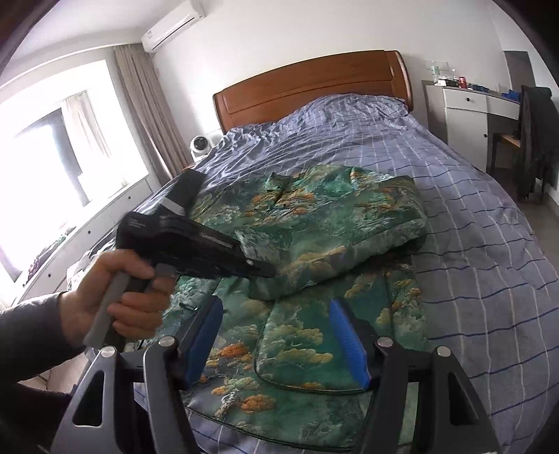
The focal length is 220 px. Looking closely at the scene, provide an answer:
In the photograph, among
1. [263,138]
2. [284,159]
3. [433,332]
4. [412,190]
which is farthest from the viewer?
[263,138]

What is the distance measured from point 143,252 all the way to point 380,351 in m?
0.19

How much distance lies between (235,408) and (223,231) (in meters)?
0.36

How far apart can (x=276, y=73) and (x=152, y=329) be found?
2102 mm

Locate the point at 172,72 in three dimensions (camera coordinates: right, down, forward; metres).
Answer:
(-1.266, -2.074, 1.799)

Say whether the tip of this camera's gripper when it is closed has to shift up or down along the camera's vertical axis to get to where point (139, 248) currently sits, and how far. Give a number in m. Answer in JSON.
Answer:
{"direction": "up", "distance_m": 0.030}

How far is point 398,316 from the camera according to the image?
18.9 centimetres

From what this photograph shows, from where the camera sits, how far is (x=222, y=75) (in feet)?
5.67

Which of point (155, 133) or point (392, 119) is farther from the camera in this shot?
point (155, 133)

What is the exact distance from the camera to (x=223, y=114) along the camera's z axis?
1.91 metres

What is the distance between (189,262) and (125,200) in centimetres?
241.3

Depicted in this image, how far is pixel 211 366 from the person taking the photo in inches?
8.26

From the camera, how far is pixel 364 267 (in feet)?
0.86

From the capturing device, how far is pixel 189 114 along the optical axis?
2153 millimetres

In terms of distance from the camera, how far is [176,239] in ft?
0.55

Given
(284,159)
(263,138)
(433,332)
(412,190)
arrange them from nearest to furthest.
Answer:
(433,332) → (412,190) → (284,159) → (263,138)

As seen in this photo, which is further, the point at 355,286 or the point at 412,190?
the point at 412,190

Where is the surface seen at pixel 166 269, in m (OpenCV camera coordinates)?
(-0.102, 0.026, 0.181)

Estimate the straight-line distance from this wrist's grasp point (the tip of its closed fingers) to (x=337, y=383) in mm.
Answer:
110

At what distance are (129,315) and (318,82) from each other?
1.99 metres

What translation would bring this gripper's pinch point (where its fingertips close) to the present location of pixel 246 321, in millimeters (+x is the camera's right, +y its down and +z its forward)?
(-37, 61, 119)

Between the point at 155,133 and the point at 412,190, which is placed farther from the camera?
the point at 155,133

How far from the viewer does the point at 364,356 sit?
2.65 inches

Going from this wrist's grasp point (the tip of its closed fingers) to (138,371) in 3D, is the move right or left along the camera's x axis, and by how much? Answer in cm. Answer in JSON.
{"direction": "left", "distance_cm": 5.3}

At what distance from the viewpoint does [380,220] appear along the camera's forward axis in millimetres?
276

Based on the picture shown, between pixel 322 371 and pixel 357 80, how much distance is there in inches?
77.89

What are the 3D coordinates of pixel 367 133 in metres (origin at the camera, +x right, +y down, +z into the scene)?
(0.474, -0.557, 0.940)
